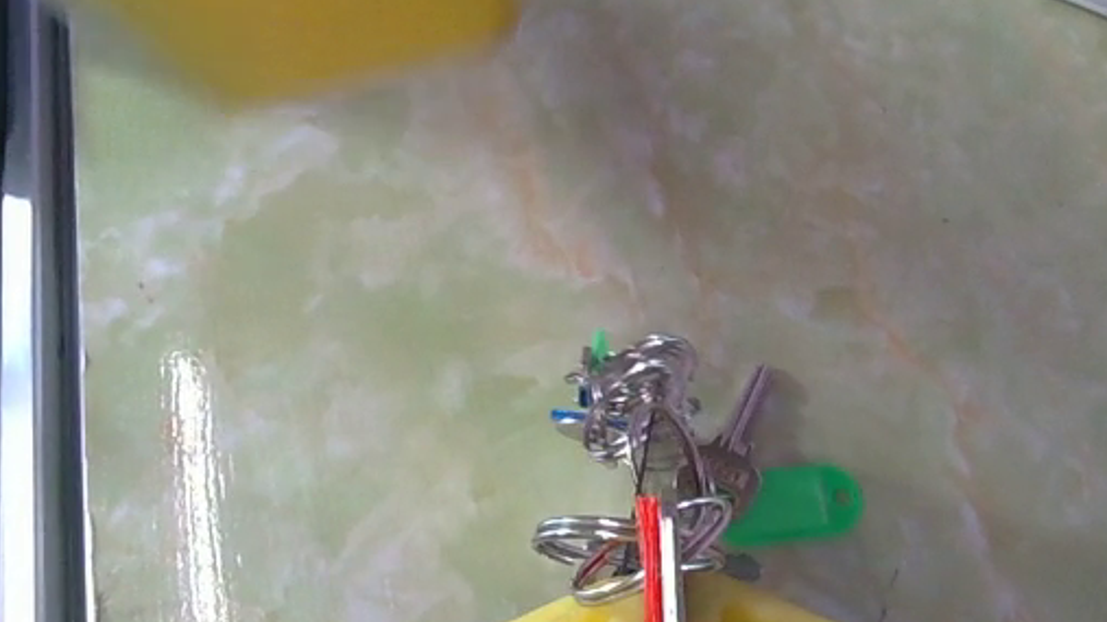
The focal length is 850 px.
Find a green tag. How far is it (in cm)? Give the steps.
Pixel: (791, 505)
Opposite edges: (786, 467), (796, 539)
Apparent size = √((796 - 786)² + (539 - 467)²) = 73 px
Physical size ≈ 2.1 cm
Distance = focal length · physical size / apparent size = 850 · 2.1 / 73 = 24.5 cm
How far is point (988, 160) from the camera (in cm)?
32.4
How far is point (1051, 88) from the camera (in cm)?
34.2
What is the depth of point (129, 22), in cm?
6.7
